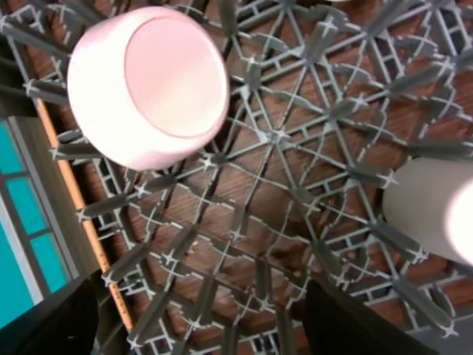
**distance from fingertips to the thin wooden chopstick located at (75, 197) (cm)? Reply in plain English.**
The fingertips are 25.0 cm from the thin wooden chopstick located at (75, 197).

